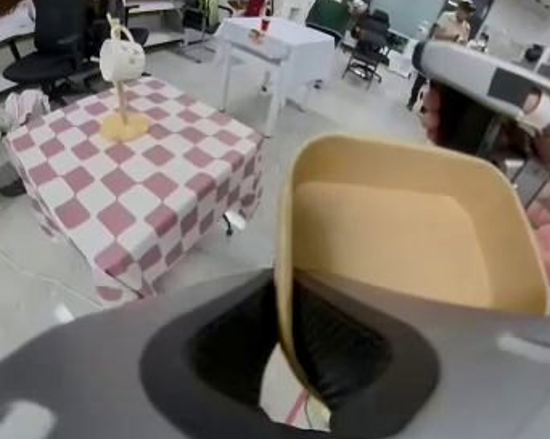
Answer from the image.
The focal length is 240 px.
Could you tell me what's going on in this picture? A gripper holds a tan, shallow tray by its rim in a room with cloth-covered tables, one of which has a white mug that seems to float above a tan spill.
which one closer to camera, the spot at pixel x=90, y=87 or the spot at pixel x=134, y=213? the spot at pixel x=134, y=213
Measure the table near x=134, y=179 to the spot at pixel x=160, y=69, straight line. about 2.44 m
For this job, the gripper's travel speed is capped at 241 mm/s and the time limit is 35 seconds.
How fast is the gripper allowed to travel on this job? It may travel at up to 241 mm/s.
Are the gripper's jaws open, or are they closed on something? They look closed on the rim of a tan tray.
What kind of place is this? An indoor workspace, like a lab or office
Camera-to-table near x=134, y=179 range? about 0.57 m
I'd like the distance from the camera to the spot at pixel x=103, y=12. about 1.29 m
